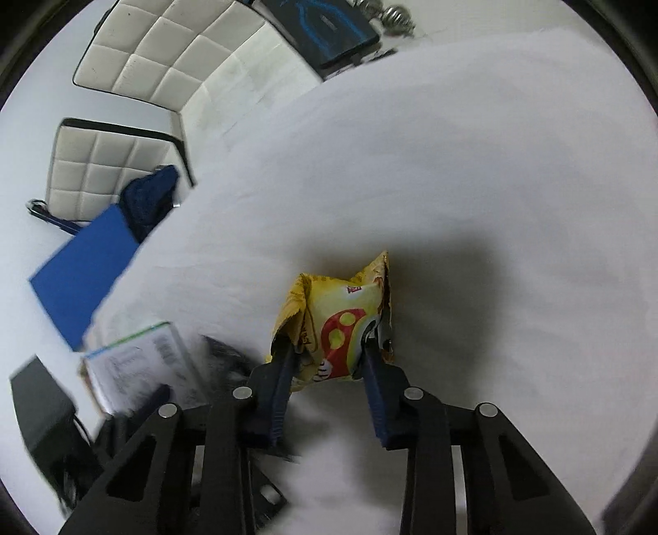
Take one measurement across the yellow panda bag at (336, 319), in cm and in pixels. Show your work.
True size ≈ 4.8 cm
Edge pixels: (325, 276), (351, 374)
Size in the image = √((351 − 325)² + (374 − 276)²) = 101 px
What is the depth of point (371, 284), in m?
0.111
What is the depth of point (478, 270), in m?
0.108
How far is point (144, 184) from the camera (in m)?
0.612
